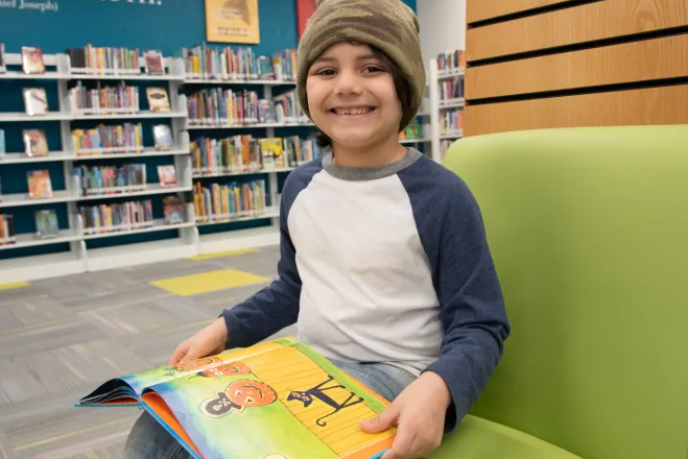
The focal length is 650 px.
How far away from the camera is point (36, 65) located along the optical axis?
5333 millimetres

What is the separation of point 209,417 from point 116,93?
5.40m

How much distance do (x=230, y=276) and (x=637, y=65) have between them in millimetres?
4064

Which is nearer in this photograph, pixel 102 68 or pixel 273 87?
pixel 102 68

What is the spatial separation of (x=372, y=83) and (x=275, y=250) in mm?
5124

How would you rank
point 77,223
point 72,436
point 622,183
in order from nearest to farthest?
1. point 622,183
2. point 72,436
3. point 77,223

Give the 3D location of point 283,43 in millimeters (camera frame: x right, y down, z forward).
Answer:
(-665, -2052, 7074)

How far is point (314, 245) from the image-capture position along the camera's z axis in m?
1.06

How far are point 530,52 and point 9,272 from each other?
5.02 meters

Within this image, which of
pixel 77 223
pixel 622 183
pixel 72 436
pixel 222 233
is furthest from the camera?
pixel 222 233

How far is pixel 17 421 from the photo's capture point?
2.53 meters

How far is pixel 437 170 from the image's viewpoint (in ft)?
3.28

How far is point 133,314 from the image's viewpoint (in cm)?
398

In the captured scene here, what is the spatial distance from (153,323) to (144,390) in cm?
299

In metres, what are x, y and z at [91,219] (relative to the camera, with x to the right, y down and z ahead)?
(-2.18, -0.09, 5.72)

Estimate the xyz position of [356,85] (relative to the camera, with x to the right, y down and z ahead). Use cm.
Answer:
(2, -22, 97)

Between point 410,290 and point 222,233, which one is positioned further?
point 222,233

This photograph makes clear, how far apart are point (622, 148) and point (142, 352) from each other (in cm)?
275

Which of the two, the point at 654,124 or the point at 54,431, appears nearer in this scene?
the point at 654,124

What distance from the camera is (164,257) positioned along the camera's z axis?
5.98m

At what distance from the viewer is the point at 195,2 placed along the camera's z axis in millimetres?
6476

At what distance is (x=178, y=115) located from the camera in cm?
593

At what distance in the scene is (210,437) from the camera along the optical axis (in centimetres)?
75
